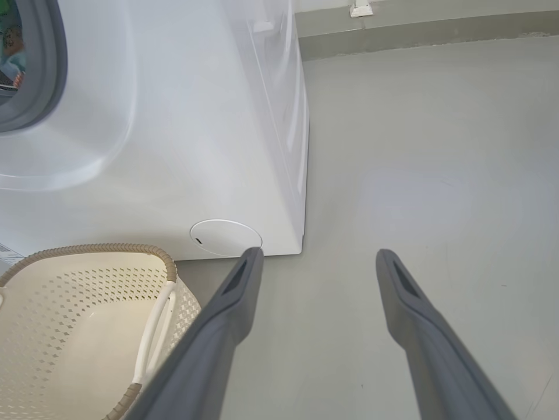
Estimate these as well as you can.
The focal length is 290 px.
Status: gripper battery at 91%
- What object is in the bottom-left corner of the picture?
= It is a cream-colored basket with small holes in its sides.
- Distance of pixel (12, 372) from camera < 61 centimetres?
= yep
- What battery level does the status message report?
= 91%
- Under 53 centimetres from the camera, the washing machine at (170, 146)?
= yep
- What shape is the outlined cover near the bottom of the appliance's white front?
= The outlined cover is round, looking like an oval from this angle.
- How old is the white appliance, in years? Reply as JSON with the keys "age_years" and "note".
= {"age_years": null, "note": "The appliance's age can't be told from the photo."}
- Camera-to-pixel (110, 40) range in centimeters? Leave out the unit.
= 23.1
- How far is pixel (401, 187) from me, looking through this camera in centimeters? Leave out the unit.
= 49.8
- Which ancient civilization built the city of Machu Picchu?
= The Inca
